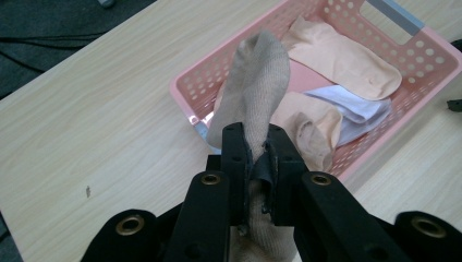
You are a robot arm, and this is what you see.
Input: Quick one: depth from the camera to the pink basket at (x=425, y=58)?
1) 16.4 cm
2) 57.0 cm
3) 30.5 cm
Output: 3) 30.5 cm
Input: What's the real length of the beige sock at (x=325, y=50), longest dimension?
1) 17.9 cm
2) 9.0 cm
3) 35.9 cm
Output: 1) 17.9 cm
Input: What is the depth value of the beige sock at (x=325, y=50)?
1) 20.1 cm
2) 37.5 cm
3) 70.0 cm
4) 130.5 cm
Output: 2) 37.5 cm
